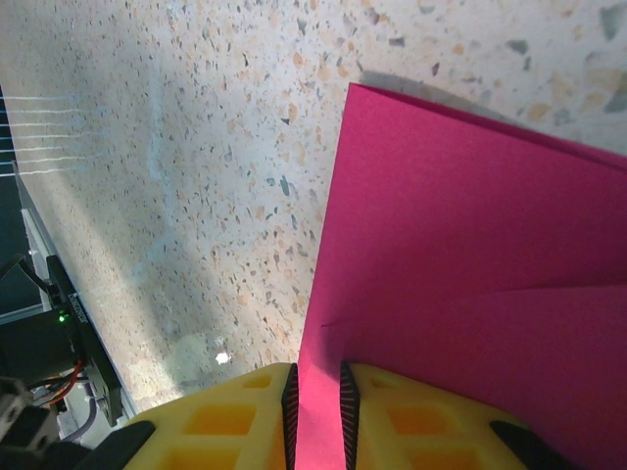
dist the surface at (450, 217) to the surface at (141, 29) = 14 centimetres
the surface at (225, 298) or the surface at (450, 217) farther away = the surface at (225, 298)
the surface at (405, 139) z-depth = 7 centimetres
range the surface at (464, 109) to the surface at (225, 298) = 10 centimetres
the surface at (445, 125) camera depth = 6 centimetres
the surface at (445, 125) ↔ the surface at (347, 382) distance = 5 centimetres
the surface at (464, 109) or the surface at (141, 29) farther away = the surface at (141, 29)
depth to the surface at (347, 382) = 8 centimetres
